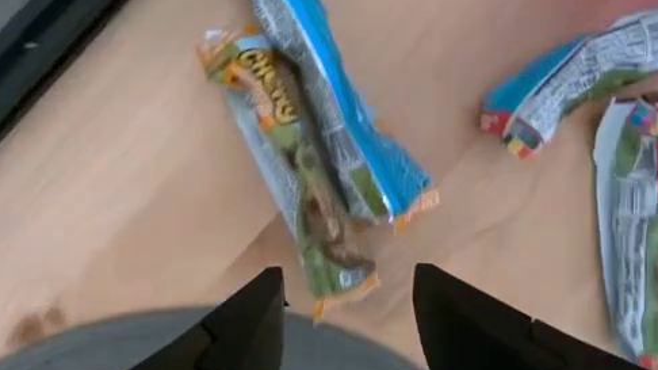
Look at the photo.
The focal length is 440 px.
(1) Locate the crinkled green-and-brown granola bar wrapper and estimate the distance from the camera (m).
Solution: [291, 164], 0.194 metres
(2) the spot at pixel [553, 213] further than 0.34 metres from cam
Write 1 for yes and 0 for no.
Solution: 0
